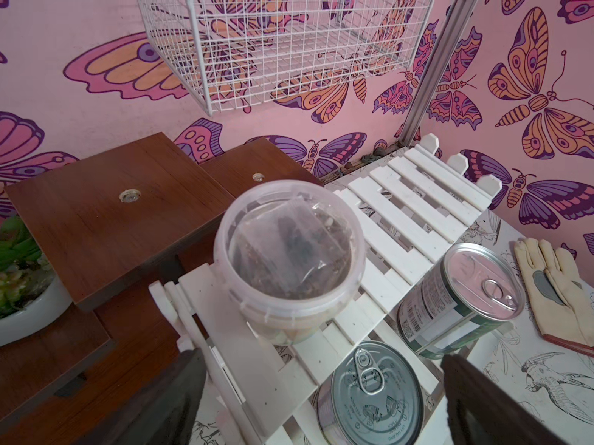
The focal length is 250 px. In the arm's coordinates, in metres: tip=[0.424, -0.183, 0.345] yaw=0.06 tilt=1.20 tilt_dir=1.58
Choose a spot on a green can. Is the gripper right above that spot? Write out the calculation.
Green can: at (467, 296)
Going straight down, the gripper lands at: (310, 395)
Error right in the picture ≈ 0.137 m
Error up in the picture ≈ 0.075 m
Picture right, in the arm's axes = (cos(yaw), sin(yaw)) = (cos(0.06), sin(0.06)) = (0.998, 0.060)
Picture up, in the arm's axes = (-sin(yaw), cos(yaw)) = (-0.060, 0.998)
Move = error right * picture right + error up * picture up = 0.137 * (0.998, 0.060) + 0.075 * (-0.060, 0.998) = (0.132, 0.083) m
New position = tip + move = (0.424, -0.183) + (0.132, 0.083) = (0.556, -0.100) m
Distance to move = sqrt(0.132^2 + 0.083^2) = 0.156 m
Lined up (within 0.02 m)? 0.156 >= 0.02, so no
